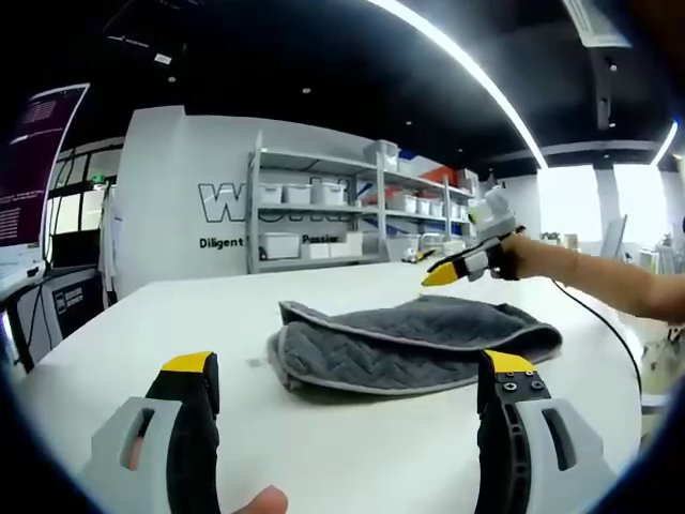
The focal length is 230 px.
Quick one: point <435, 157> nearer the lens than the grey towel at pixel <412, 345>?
No
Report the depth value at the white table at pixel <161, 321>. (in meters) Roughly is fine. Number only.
0.31
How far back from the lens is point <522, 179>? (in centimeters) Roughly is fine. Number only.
438
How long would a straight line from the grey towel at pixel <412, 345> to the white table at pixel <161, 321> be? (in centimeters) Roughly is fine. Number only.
44
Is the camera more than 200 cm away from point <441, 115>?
Yes
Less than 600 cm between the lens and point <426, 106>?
Yes
